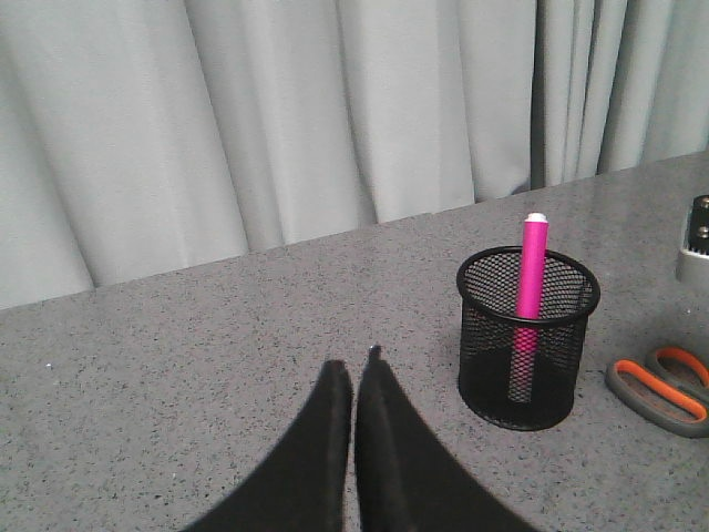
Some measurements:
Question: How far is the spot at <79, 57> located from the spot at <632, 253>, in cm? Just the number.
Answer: 55.1

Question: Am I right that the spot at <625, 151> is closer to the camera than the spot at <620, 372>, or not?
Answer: no

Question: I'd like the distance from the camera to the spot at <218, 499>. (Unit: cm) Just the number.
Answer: 34.1

